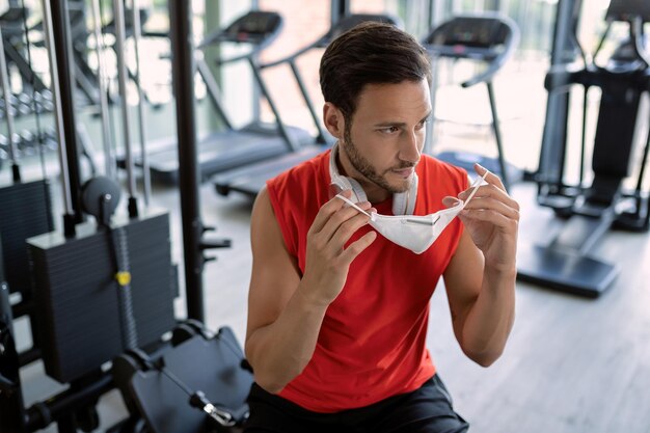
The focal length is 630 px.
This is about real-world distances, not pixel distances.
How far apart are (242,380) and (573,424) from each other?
1.18 meters

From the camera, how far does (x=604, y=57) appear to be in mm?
4395

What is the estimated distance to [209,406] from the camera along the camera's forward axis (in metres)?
1.80

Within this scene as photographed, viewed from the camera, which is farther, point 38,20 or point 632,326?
point 38,20

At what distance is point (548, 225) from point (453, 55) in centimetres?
130

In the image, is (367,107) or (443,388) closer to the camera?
(367,107)

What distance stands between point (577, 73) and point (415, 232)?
287 centimetres

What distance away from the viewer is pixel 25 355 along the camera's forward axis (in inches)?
89.0

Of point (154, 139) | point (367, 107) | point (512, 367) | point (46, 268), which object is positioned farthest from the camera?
point (154, 139)

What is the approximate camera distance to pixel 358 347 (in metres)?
1.39

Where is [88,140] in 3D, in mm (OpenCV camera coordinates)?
(-1947, -625, 5164)

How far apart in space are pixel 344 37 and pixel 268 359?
68 centimetres

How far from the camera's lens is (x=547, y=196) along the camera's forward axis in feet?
13.4

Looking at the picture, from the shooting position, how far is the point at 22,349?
2.65 m

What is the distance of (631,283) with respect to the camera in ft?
10.9

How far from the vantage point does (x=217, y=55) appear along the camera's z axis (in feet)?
20.6

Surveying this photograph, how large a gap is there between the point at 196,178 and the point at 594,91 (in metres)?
3.45

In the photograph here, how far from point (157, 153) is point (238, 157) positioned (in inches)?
27.3

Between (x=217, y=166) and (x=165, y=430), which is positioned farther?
(x=217, y=166)

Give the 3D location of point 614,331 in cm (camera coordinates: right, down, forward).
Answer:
(132, 52, 285)

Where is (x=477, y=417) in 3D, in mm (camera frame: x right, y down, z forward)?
(552, 731, 2273)

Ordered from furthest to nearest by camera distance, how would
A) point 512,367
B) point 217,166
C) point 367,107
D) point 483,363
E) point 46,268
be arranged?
1. point 217,166
2. point 512,367
3. point 46,268
4. point 483,363
5. point 367,107

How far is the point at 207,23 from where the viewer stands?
6.13 metres
